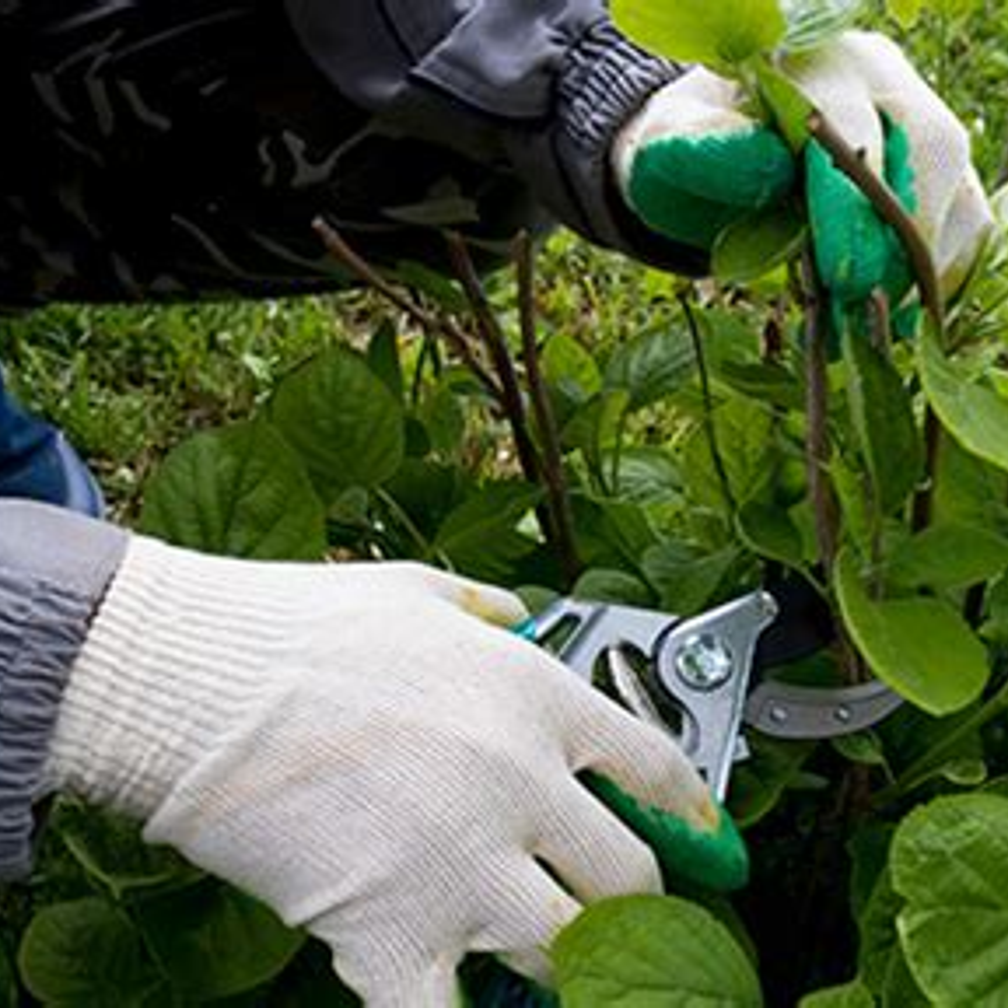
How wide is the pruning shears located at (712, 670) where the fingers would close on it?
Around 4.9 cm, I'd say.
For my lab report, what is the width of the brown branch located at (544, 411)?
0.6 cm or so.
Estimate how far the white knit glove located at (757, 169) lies from the brown branch located at (544, 411) in the physical scene.
~12.7 cm
